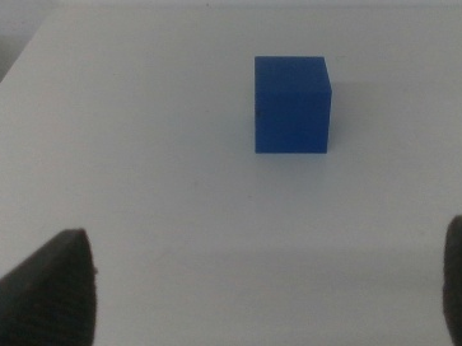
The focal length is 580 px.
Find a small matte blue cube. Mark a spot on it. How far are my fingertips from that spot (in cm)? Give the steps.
Where the fingertips would meet: at (274, 267), depth ≈ 11.9 cm
Small matte blue cube: at (294, 89), depth ≈ 37.0 cm
Forward = object depth - fingertip depth = 37.0 - 11.9 = 25.1 cm
Right of the fingertips ≈ 2.1 cm
Down from the fingertips ≈ -4.9 cm
Straight-line distance = sqrt(forward^2 + right^2 + down^2) = sqrt(25.1^2 + 2.1^2 + (-4.9)^2) = 25.7 cm
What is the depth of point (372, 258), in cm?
31.9
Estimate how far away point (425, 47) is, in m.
0.55
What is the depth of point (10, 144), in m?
0.41
